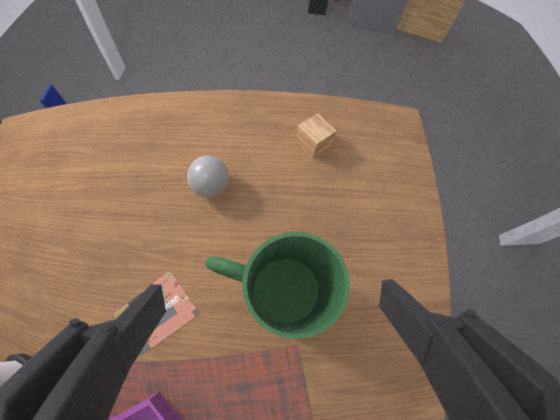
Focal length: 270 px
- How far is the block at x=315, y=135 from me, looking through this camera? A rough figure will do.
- 29 centimeters.
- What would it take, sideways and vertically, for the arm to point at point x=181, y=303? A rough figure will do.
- 9 centimeters left, 7 centimeters down.
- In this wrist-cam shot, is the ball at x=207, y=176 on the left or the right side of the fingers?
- Left.
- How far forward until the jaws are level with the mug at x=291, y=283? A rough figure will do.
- 13 centimeters.
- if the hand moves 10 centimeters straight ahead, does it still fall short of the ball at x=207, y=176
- Yes.
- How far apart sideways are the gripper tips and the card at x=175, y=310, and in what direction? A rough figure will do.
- 10 centimeters left.
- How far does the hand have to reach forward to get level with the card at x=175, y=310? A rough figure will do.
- 12 centimeters.
